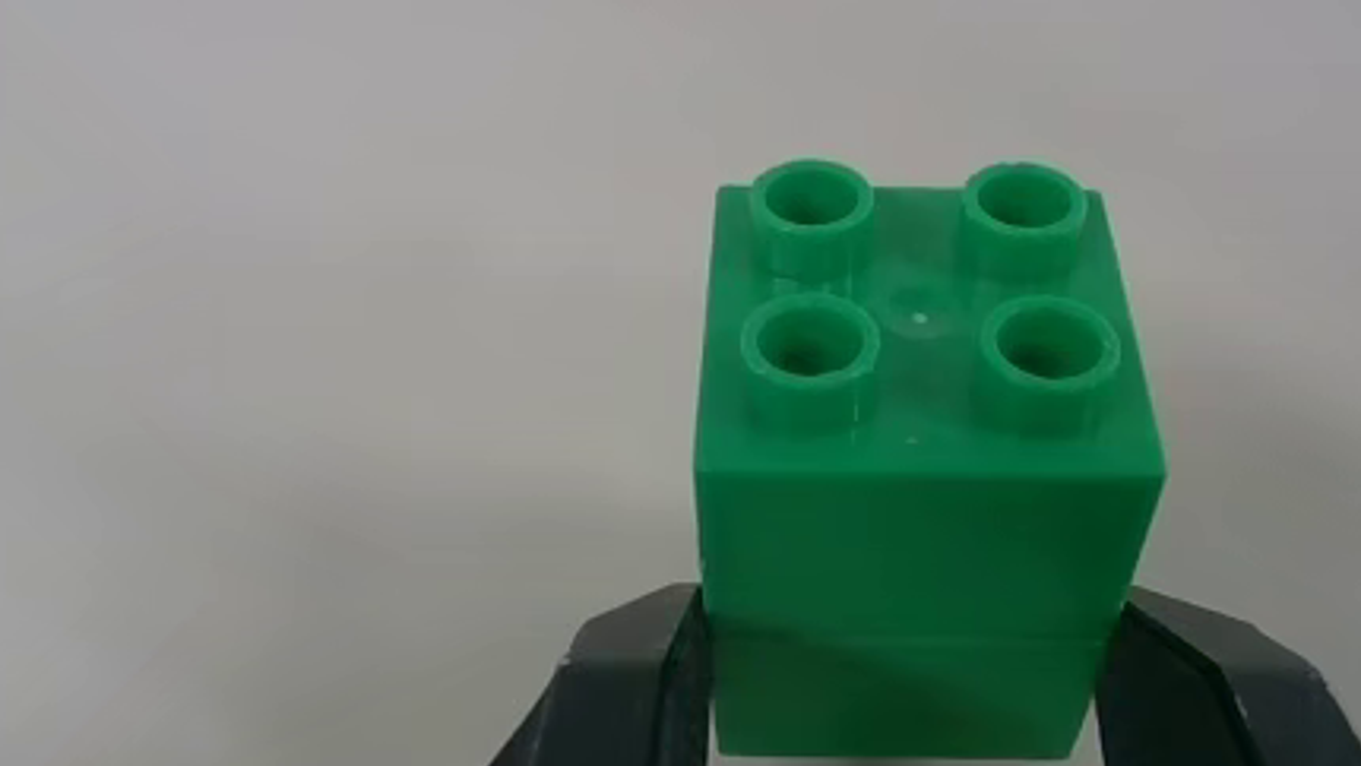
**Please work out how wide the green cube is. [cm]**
3.1 centimetres

